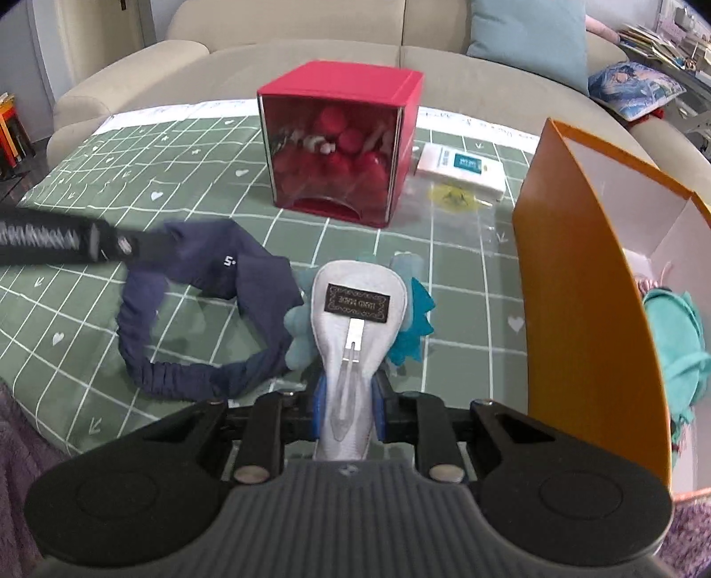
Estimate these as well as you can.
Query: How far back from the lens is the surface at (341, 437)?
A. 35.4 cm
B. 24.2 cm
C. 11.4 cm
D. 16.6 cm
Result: C
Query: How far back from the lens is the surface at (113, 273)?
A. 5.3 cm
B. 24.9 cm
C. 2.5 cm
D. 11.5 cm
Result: B
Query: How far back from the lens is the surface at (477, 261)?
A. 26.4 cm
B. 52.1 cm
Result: A
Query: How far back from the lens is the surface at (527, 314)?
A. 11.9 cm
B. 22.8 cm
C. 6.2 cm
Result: B
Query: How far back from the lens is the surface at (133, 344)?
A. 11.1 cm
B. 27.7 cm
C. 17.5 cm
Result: C
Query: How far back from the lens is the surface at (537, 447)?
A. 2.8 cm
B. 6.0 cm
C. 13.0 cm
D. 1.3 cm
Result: B
